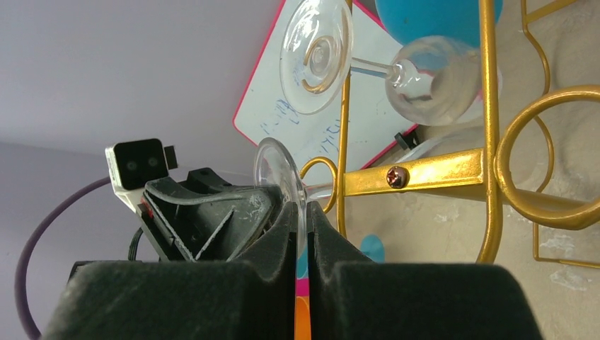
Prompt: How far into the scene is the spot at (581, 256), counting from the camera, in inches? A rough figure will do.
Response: 13 inches

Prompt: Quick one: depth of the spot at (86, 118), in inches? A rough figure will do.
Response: 29 inches

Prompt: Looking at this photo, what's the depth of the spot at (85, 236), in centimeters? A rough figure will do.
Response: 80 centimeters

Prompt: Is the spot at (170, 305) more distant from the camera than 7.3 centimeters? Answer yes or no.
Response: No

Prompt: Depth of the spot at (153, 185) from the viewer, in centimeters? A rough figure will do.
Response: 23 centimeters

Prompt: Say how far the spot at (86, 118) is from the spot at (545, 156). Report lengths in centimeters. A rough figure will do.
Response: 91 centimeters

